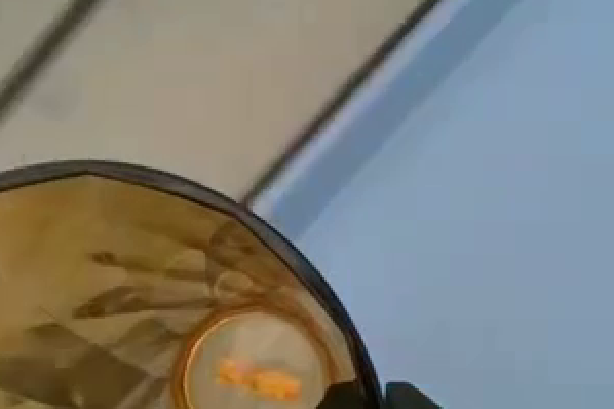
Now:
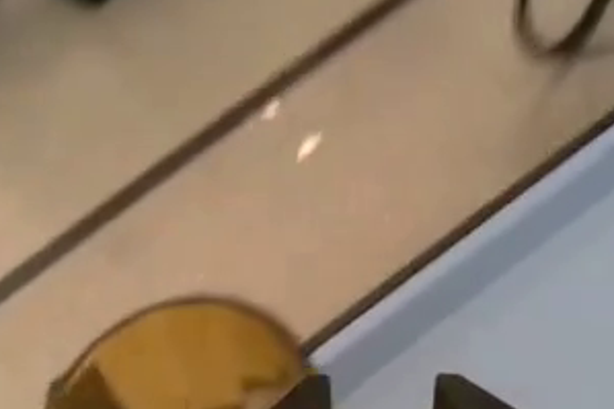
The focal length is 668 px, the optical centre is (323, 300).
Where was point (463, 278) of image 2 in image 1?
[385, 119]
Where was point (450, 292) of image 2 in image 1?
[374, 136]
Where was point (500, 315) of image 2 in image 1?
[427, 152]
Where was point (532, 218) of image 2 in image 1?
[449, 43]
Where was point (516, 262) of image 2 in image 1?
[438, 92]
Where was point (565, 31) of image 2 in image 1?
out of view
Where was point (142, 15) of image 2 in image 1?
out of view
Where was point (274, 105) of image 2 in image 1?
out of view
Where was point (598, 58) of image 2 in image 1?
out of view
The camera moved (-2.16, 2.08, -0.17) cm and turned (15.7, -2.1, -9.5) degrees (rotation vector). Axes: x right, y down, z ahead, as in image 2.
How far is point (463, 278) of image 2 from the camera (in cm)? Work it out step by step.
Match in image 1: (385, 119)
Lens distortion: small
Corrected for the turn = (385, 119) rotated by (-15.7, 2.1, 9.5) degrees = (421, 319)
Shift in x = 421 - 463 = -42 px
Pixels from centre = 421 - 323 = 98 px
Depth = (focal length * move right - pixels from centre * move ahead) / shift = (668 * (-2.16) - 98 * (-0.17)) / (-42) = (-1442.88 - (-16.66)) / (-42) = -1426.22 / (-42) = 34.0 cm
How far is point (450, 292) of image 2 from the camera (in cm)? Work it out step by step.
Match in image 1: (374, 136)
Lens distortion: small
Corrected for the turn = (374, 136) rotated by (-15.7, 2.1, 9.5) degrees = (408, 334)
Shift in x = 408 - 450 = -42 px
Pixels from centre = 408 - 323 = 85 px
Depth = (focal length * move right - pixels from centre * move ahead) / shift = (668 * (-2.16) - 85 * (-0.17)) / (-42) = (-1442.88 - (-14.45)) / (-42) = -1428.43 / (-42) = 34.0 cm
